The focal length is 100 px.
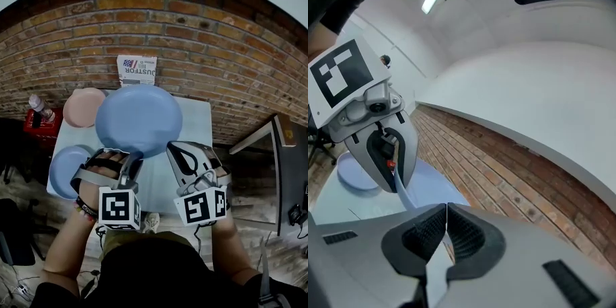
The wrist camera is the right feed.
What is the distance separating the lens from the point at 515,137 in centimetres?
52.6

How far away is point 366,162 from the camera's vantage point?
3.81 inches

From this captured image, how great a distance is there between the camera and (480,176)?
62.8 centimetres

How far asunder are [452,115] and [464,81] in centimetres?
51.6

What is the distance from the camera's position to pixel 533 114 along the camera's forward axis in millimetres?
467

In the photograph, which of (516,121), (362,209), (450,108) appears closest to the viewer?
(362,209)

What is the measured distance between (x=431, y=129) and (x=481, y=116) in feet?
2.79

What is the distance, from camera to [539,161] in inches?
19.17

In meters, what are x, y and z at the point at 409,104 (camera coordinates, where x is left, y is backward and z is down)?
(1.563, -2.616, -1.514)

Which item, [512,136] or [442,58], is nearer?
[512,136]

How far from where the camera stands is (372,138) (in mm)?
101

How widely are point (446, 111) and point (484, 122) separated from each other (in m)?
0.66

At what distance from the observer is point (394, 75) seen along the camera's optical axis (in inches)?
78.74

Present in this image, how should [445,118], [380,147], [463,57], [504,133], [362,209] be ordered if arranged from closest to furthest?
[380,147] → [362,209] → [504,133] → [445,118] → [463,57]

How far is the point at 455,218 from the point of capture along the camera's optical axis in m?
0.09

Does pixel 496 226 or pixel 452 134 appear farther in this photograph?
pixel 452 134

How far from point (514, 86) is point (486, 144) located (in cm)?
47.9

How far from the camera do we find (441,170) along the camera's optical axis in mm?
824

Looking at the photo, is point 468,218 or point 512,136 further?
point 512,136

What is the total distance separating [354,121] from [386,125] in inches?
1.61

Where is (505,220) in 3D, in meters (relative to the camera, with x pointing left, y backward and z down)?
(-0.034, -0.068, 0.049)

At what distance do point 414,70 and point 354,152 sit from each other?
345.3cm

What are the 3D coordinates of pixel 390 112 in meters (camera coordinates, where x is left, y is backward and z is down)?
(0.090, -0.104, -0.053)
